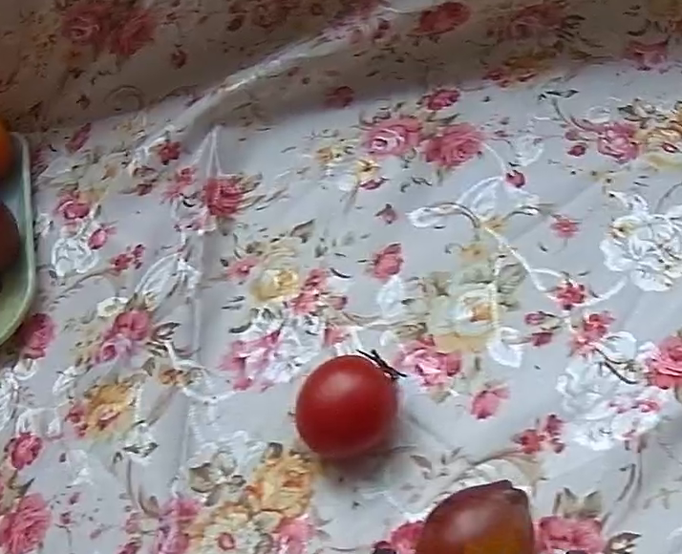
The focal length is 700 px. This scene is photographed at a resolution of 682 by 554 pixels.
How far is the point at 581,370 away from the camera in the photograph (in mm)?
237

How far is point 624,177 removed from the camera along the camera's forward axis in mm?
282

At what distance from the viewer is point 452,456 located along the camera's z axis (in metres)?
0.23

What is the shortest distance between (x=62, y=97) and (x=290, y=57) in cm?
12.8

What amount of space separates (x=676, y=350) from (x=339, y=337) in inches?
4.86

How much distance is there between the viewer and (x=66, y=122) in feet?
1.19

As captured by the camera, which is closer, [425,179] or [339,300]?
[339,300]

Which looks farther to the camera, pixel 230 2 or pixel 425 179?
pixel 230 2

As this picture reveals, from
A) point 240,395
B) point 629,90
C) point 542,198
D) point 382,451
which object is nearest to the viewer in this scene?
point 382,451

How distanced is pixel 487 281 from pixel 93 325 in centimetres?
16.6

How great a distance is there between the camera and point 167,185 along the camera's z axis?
0.33 meters

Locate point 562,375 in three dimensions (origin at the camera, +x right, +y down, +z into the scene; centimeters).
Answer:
(7.7, 3.4, 23.7)

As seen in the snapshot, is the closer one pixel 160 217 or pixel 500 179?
pixel 500 179

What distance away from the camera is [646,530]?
7.97 inches

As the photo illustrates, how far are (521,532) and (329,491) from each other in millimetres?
71

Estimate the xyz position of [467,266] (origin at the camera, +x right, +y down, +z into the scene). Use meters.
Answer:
(0.048, -0.004, 0.271)

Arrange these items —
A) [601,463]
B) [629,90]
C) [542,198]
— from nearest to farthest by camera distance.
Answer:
1. [601,463]
2. [542,198]
3. [629,90]

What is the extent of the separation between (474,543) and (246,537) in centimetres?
8.4

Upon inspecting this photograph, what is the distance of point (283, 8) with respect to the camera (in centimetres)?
33.0

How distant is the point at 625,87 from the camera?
314 millimetres

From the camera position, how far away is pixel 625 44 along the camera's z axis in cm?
32.8

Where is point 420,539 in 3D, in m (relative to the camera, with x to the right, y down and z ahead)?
(0.022, 0.077, 0.198)

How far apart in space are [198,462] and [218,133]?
15.5 centimetres
